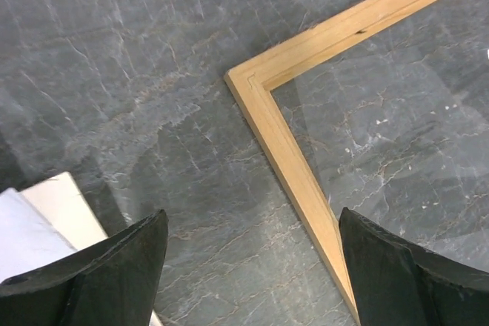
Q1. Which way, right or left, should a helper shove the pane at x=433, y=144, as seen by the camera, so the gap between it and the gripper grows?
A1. right

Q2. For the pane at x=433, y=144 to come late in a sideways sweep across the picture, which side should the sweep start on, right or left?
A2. left

